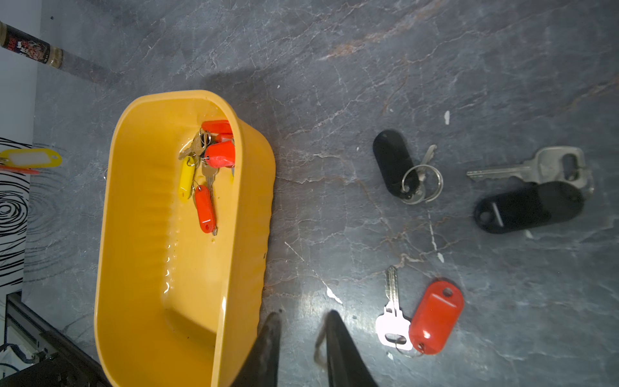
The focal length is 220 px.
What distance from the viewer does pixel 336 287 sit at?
0.179 meters

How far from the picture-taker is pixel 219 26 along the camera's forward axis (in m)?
0.245

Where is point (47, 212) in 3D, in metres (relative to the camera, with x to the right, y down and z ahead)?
(-0.506, 0.037, 0.429)

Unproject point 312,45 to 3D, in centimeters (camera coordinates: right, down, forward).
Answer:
(0.8, -12.3, 19.6)

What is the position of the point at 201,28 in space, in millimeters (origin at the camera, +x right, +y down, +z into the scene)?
(-120, -182, 257)

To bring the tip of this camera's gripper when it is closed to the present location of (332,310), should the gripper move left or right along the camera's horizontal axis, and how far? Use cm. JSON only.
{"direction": "right", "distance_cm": 2.4}

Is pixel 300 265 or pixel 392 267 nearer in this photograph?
pixel 392 267

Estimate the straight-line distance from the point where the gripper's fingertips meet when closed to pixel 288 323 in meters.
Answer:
0.119

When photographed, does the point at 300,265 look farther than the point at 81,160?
No

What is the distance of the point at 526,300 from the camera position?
0.427 feet

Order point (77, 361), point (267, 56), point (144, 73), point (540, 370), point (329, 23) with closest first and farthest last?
point (540, 370)
point (329, 23)
point (267, 56)
point (144, 73)
point (77, 361)

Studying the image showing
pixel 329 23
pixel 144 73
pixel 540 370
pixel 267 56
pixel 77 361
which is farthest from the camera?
pixel 77 361

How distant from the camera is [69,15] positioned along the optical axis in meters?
0.414

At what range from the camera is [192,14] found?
265 mm

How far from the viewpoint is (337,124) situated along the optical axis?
183 millimetres

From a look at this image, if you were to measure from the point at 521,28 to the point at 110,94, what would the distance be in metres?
0.488

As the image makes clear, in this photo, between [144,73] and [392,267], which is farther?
[144,73]

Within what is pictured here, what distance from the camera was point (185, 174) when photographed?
0.246 meters

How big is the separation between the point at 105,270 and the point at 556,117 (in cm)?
36.9

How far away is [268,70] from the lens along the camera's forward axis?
0.215m

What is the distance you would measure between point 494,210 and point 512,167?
1.05 inches

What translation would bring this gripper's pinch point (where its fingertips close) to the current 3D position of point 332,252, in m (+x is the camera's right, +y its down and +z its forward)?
(0.024, -0.004, 0.087)

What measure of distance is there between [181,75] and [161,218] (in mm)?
165

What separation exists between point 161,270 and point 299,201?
0.607 feet

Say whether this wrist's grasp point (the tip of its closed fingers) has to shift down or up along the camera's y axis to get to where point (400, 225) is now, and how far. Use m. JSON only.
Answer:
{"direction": "up", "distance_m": 0.028}

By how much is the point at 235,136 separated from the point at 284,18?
0.141 m

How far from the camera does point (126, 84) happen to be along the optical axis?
1.060ft
